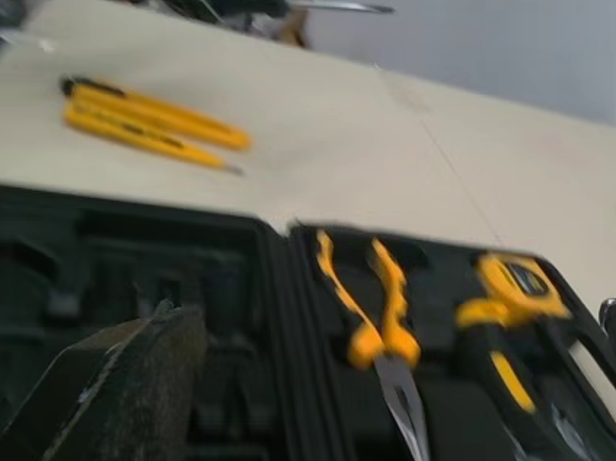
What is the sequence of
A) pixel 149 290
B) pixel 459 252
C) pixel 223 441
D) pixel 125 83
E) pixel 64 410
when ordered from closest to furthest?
pixel 64 410, pixel 223 441, pixel 149 290, pixel 459 252, pixel 125 83

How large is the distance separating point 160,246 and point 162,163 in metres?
0.12

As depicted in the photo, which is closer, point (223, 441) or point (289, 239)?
point (223, 441)

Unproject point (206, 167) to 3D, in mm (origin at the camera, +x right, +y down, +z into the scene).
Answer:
(-73, -44, 423)

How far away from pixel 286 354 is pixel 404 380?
0.182 ft

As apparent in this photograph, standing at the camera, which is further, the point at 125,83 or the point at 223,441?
the point at 125,83

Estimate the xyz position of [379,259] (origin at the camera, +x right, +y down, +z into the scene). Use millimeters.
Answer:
(41, 17, 331)

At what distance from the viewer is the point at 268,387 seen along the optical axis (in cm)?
24.2

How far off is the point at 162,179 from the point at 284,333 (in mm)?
177

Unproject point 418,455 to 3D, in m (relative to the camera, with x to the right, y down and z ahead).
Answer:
(0.044, 0.092, 0.225)

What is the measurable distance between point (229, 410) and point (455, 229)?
270mm

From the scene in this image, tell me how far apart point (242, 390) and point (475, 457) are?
101mm

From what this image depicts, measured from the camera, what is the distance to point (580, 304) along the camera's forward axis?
344 millimetres

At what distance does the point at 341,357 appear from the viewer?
27.0 cm

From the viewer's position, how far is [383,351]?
27.1cm

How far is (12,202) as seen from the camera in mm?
298

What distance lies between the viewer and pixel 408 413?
24.2cm

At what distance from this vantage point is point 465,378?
0.27 meters

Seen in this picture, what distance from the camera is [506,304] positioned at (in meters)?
0.32

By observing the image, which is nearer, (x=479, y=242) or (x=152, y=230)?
(x=152, y=230)

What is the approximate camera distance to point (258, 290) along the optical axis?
0.29m

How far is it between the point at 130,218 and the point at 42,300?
63 millimetres

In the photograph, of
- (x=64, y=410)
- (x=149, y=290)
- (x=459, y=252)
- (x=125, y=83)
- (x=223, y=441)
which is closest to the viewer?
(x=64, y=410)
